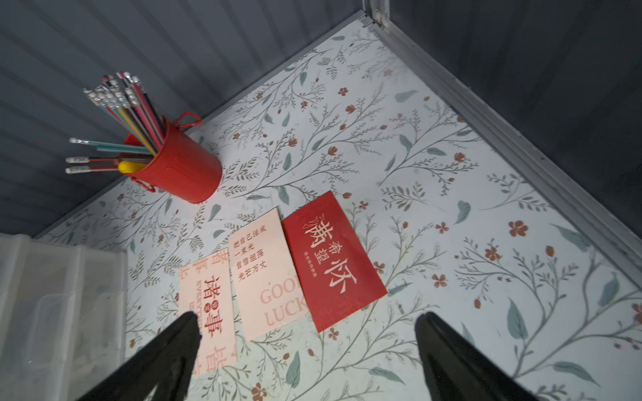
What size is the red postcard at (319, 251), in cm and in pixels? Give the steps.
True size ~ 14.4 cm
Opposite edges: (296, 210), (353, 312)
Size in the image = sqrt((353 - 296)**2 + (312 - 210)**2) = 117 px
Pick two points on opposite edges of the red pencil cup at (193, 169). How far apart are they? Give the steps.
True size ~ 10.6 cm
Opposite edges: (162, 146), (217, 187)
Size in the image = sqrt((217 - 162)**2 + (187 - 146)**2) = 69 px
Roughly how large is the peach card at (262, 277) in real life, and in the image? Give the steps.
True size ~ 14.2 cm
Opposite edges: (246, 225), (277, 327)
Size in the image = sqrt((277 - 246)**2 + (327 - 225)**2) = 107 px
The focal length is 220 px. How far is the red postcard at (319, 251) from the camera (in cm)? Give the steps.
Distance from the camera = focal length * true size / size in the image = 220 * 14.4 / 117 = 27.1 cm
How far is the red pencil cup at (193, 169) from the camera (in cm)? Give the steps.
Distance from the camera = focal length * true size / size in the image = 220 * 10.6 / 69 = 33.8 cm
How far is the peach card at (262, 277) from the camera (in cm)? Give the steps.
Distance from the camera = focal length * true size / size in the image = 220 * 14.2 / 107 = 29.2 cm
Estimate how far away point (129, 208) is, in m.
0.467
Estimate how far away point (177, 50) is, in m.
0.404
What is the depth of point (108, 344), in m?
0.362
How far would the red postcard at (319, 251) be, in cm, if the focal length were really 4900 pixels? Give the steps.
Distance from the camera = focal length * true size / size in the image = 4900 * 14.4 / 117 = 603.1 cm
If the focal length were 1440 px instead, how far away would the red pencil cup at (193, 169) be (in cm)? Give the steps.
Distance from the camera = focal length * true size / size in the image = 1440 * 10.6 / 69 = 221.2 cm
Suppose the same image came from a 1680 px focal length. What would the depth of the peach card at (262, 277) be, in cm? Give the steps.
Distance from the camera = focal length * true size / size in the image = 1680 * 14.2 / 107 = 223.0 cm
